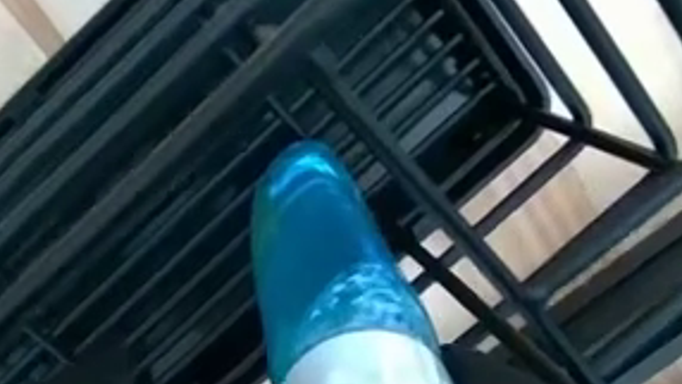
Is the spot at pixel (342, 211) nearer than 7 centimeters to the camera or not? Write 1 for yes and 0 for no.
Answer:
0
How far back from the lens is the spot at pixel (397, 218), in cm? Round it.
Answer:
around 17 centimeters
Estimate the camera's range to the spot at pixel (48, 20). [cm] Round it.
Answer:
around 15 centimeters
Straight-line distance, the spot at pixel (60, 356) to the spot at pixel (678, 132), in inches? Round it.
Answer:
around 6 inches
